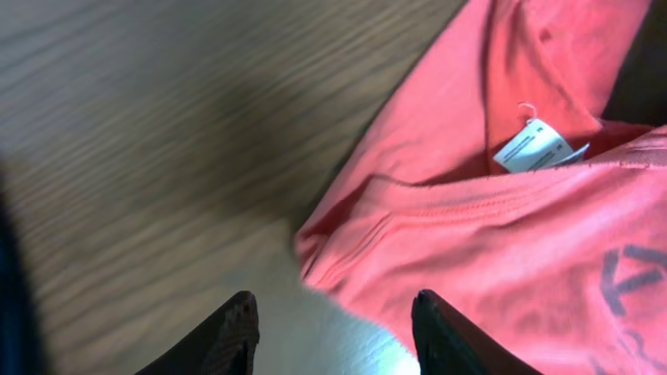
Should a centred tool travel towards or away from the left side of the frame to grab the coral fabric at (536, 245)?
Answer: away from
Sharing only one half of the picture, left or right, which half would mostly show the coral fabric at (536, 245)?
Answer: right
